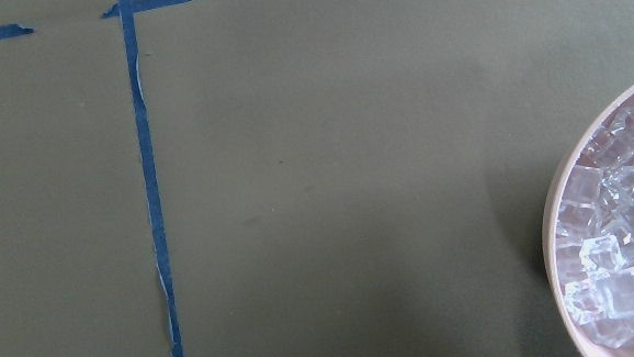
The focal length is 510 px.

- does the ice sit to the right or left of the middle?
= right
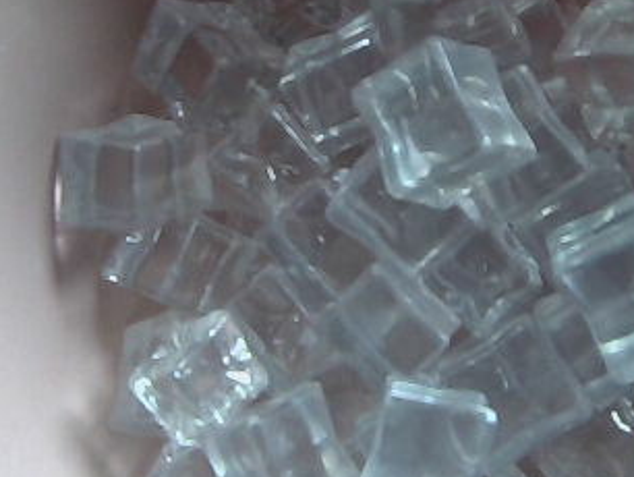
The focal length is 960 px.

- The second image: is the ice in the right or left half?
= right
